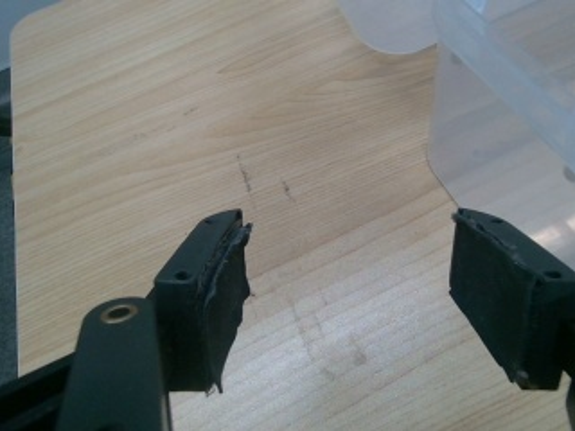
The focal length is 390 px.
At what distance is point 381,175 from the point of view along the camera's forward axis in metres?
0.22

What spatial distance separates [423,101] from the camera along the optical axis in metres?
0.24

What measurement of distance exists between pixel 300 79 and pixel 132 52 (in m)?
0.15

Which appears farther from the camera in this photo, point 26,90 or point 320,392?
point 26,90

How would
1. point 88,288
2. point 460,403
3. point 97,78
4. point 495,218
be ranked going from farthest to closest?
point 97,78 > point 88,288 > point 460,403 > point 495,218

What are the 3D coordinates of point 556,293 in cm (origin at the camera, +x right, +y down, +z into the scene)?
(4.9, 1.4, 6.7)

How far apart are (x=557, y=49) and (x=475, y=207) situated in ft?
0.44

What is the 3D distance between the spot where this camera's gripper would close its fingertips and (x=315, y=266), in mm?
95

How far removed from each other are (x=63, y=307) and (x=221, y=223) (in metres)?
0.18

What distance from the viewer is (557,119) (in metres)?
0.10

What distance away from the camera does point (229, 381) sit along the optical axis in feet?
0.62

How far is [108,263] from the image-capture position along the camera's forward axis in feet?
0.77

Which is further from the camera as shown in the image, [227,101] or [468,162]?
[227,101]

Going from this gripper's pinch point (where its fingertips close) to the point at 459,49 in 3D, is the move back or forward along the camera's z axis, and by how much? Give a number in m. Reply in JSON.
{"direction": "forward", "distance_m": 0.022}

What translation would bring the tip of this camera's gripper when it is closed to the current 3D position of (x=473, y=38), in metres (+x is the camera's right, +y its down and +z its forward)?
(0.046, -0.067, 0.014)

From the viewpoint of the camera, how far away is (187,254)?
8.3 centimetres

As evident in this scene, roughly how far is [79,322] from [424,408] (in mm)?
184

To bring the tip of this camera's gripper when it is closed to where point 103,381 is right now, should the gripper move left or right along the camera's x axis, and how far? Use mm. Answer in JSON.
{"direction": "left", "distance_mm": 42}

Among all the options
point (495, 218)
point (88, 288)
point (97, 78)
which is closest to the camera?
point (495, 218)

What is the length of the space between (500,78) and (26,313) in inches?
10.41

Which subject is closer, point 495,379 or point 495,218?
point 495,218

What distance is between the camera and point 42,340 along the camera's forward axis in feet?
0.73

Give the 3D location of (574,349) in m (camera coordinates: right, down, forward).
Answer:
(0.051, 0.024, 0.066)

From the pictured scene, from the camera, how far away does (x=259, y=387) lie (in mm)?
184

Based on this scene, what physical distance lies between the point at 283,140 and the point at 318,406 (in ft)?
0.51

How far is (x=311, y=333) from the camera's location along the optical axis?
0.19m

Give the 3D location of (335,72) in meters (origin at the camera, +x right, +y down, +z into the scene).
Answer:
(0.033, -0.098, 0.266)
